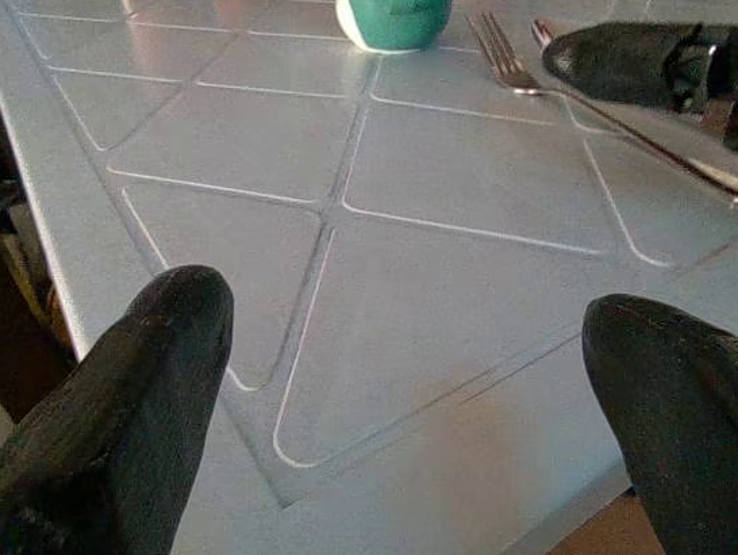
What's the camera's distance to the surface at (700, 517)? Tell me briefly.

Looks like 6.9 centimeters.

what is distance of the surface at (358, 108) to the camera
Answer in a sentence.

It's roughly 28.4 centimeters from the lens.

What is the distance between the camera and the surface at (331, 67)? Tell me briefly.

Somewhere near 33.3 centimeters.

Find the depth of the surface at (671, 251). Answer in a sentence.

I'd say 19.1 centimeters.

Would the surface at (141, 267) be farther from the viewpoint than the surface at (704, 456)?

yep

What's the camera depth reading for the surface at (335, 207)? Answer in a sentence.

I'd estimate 21.0 centimeters.

